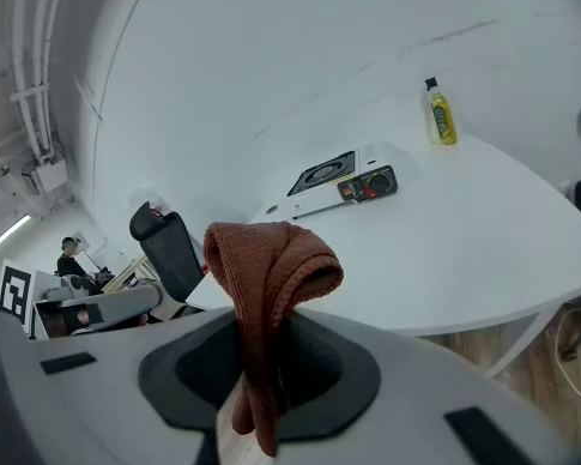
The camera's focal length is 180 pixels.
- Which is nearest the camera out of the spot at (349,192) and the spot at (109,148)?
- The spot at (349,192).
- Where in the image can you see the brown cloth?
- (267,265)
